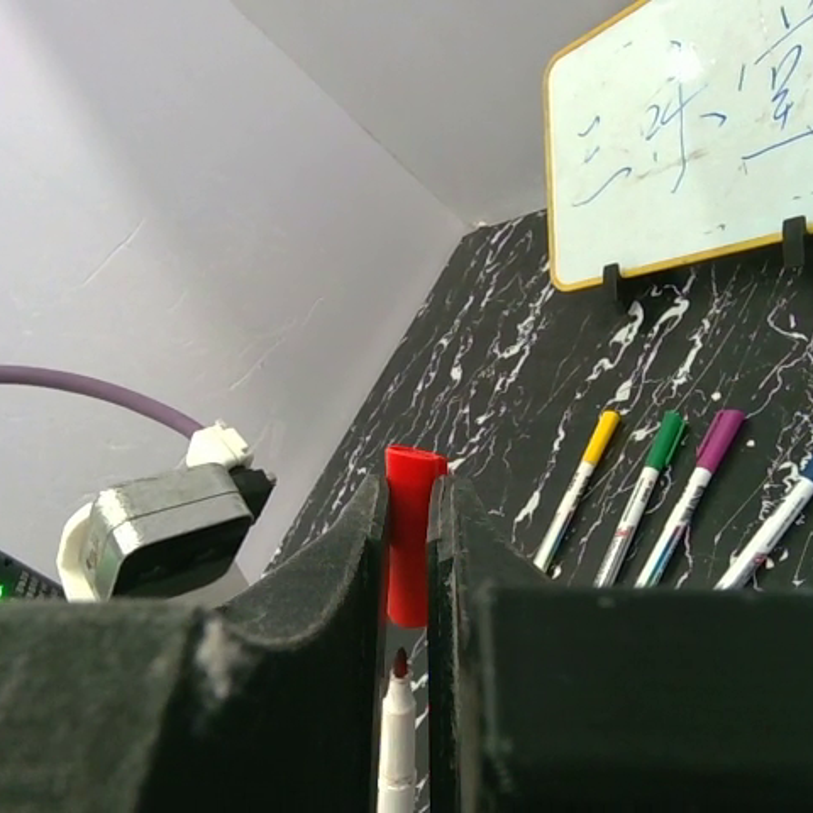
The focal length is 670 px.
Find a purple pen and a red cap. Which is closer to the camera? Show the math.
Purple pen: pixel (696, 483), depth ≈ 38.4 cm
Red cap: pixel (412, 534), depth ≈ 13.7 cm
Compare the depths: 13.7 < 38.4
Closer: red cap
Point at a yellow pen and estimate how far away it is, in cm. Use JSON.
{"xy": [578, 488], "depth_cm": 45.7}
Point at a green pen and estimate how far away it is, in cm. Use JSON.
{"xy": [642, 488], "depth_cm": 41.3}
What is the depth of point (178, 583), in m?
0.217
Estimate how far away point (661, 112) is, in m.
0.497
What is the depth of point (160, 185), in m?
0.733
